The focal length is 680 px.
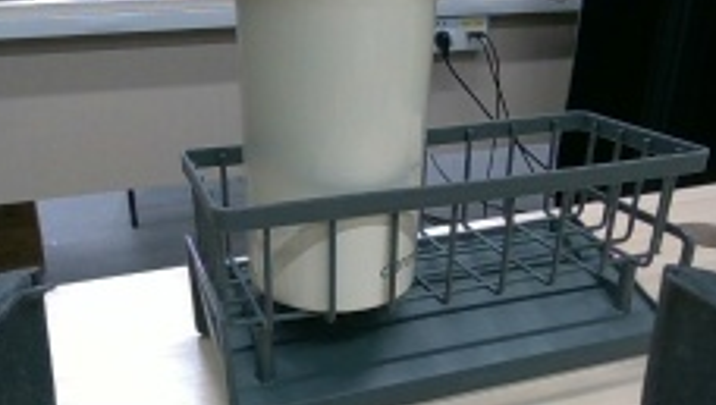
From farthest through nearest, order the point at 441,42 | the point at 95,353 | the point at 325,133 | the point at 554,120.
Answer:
the point at 441,42
the point at 554,120
the point at 95,353
the point at 325,133

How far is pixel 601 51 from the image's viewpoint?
1.57 meters

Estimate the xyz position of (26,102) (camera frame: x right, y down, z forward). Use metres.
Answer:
(-0.699, -0.212, 1.389)

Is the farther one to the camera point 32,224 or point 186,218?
point 186,218

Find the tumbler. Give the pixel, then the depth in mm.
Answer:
(337, 105), 260 mm

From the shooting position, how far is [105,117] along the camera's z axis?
1.46 metres

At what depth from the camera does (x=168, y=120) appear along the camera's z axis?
1522 millimetres

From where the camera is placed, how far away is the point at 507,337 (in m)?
0.34

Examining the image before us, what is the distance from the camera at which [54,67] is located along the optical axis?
1.39 meters

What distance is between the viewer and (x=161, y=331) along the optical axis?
0.36 m

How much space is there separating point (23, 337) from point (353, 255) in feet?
0.66

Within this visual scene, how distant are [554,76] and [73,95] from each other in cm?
122.0

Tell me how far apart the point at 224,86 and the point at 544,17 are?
847 millimetres

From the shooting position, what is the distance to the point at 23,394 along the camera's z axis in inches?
3.19

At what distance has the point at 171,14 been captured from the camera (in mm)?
1415

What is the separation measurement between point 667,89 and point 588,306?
126.9 cm

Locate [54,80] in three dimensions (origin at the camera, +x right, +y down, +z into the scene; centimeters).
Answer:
(-63.9, -25.8, 139.7)

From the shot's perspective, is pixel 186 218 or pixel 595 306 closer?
pixel 595 306
